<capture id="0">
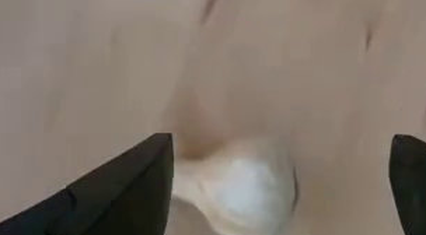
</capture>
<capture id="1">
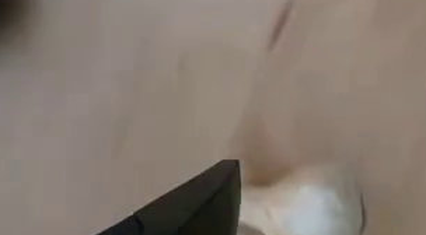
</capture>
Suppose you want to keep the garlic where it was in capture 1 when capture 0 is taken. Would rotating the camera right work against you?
Yes.
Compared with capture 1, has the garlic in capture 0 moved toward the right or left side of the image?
Left.
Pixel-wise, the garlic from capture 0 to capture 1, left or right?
Right.
